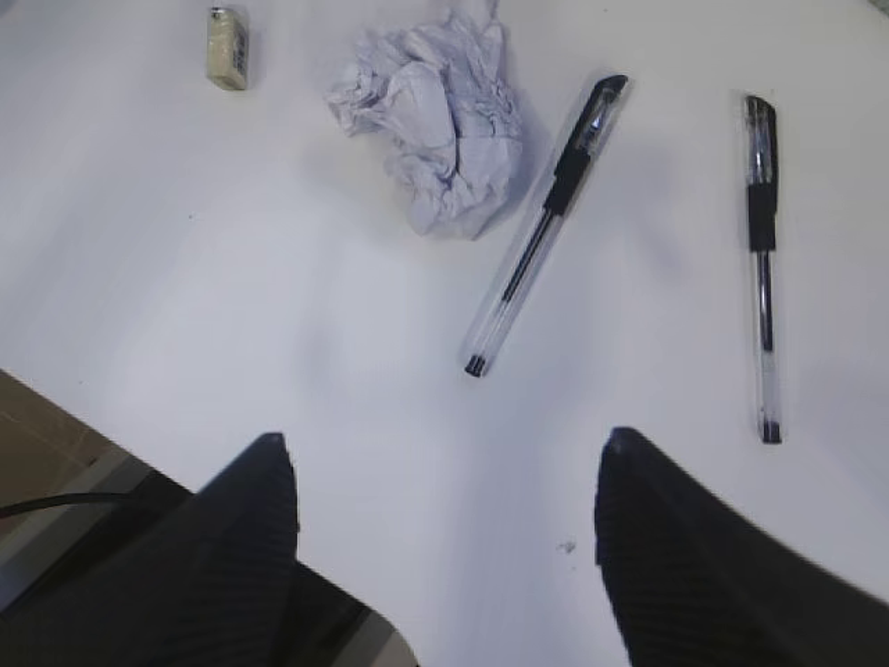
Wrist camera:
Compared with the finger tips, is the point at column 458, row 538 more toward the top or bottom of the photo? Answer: Bottom.
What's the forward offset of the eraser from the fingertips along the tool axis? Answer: About 24 cm.
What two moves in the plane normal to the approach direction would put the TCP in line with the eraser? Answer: Left by 9 cm; up by 5 cm.
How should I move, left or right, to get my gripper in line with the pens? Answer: Right.
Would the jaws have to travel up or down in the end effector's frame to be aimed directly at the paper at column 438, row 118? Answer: Up.
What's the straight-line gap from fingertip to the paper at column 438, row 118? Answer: About 19 cm.
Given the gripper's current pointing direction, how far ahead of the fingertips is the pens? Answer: About 20 cm.
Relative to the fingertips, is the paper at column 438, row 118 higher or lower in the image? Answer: Higher.
